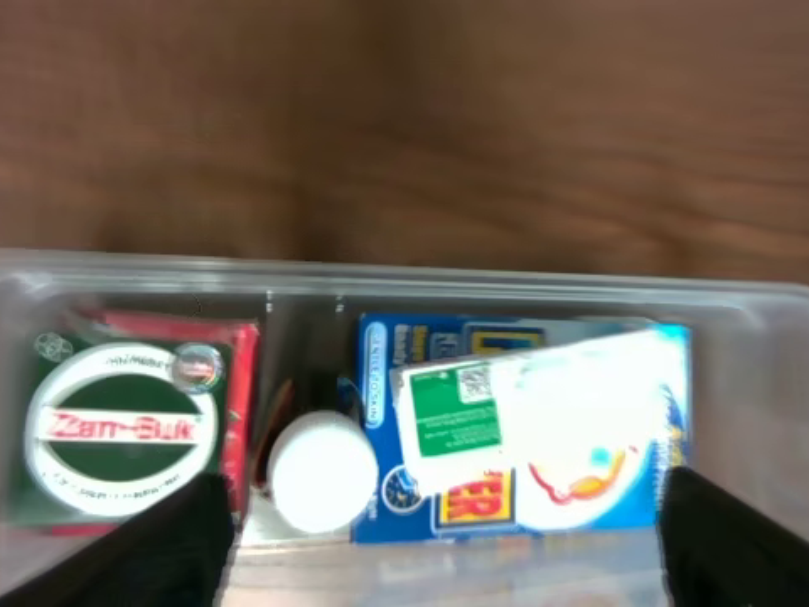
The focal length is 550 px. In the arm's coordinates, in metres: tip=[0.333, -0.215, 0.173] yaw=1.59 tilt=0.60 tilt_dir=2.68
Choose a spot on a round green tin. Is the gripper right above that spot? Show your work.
Round green tin: pixel (122, 429)
Going straight down, the gripper lands at: (362, 437)
Error right in the picture ~ -0.072 m
Error up in the picture ~ -0.003 m
Picture right, in the arm's axes = (cos(yaw), sin(yaw)) = (cos(1.59), sin(1.59)) = (-0.019, 1.000)
Picture up, in the arm's axes = (-sin(yaw), cos(yaw)) = (-1.000, -0.019)
Move = error right * picture right + error up * picture up = -0.072 * (-0.019, 1.000) + (-0.003) * (-1.000, -0.019) = (0.004, -0.072) m
New position = tip + move = (0.333, -0.215) + (0.004, -0.072) = (0.337, -0.287) m
Distance to move = sqrt(0.004**2 + (-0.072)**2) = 0.072 m
Lined up (within 0.02 m)? 0.072 >= 0.02, so no
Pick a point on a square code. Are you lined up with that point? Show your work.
Square code: pixel (474, 383)
Going straight down, the gripper lands at: (362, 437)
Error right in the picture ~ 0.054 m
Error up in the picture ~ 0.011 m
Picture right, in the arm's axes = (cos(yaw), sin(yaw)) = (cos(1.59), sin(1.59)) = (-0.019, 1.000)
Picture up, in the arm's axes = (-sin(yaw), cos(yaw)) = (-1.000, -0.019)
Move = error right * picture right + error up * picture up = 0.054 * (-0.019, 1.000) + 0.011 * (-1.000, -0.019) = (-0.012, 0.054) m
New position = tip + move = (0.333, -0.215) + (-0.012, 0.054) = (0.321, -0.161) m
Distance to move = sqrt((-0.012)**2 + 0.054**2) = 0.055 m
Lined up (within 0.02 m)? 0.055 >= 0.02, so no
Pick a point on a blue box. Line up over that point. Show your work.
Blue box: pixel (381, 365)
Going straight down, the gripper lands at: (362, 437)
Error right in the picture ~ 0.022 m
Error up in the picture ~ 0.018 m
Picture right, in the arm's axes = (cos(yaw), sin(yaw)) = (cos(1.59), sin(1.59)) = (-0.019, 1.000)
Picture up, in the arm's axes = (-sin(yaw), cos(yaw)) = (-1.000, -0.019)
Move = error right * picture right + error up * picture up = 0.022 * (-0.019, 1.000) + 0.018 * (-1.000, -0.019) = (-0.018, 0.022) m
New position = tip + move = (0.333, -0.215) + (-0.018, 0.022) = (0.315, -0.193) m
Distance to move = sqrt((-0.018)**2 + 0.022**2) = 0.028 m
Lined up already (within 0.02 m)? 0.028 >= 0.02, so no
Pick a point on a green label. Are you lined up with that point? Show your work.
Green label: pixel (444, 420)
Going straight down, the gripper lands at: (362, 437)
Error right in the picture ~ 0.042 m
Error up in the picture ~ -0.004 m
Picture right, in the arm's axes = (cos(yaw), sin(yaw)) = (cos(1.59), sin(1.59)) = (-0.019, 1.000)
Picture up, in the arm's axes = (-sin(yaw), cos(yaw)) = (-1.000, -0.019)
Move = error right * picture right + error up * picture up = 0.042 * (-0.019, 1.000) + (-0.004) * (-1.000, -0.019) = (0.003, 0.042) m
New position = tip + move = (0.333, -0.215) + (0.003, 0.042) = (0.336, -0.173) m
Distance to move = sqrt(0.003**2 + 0.042**2) = 0.042 m
Lined up (within 0.02 m)? 0.042 >= 0.02, so no
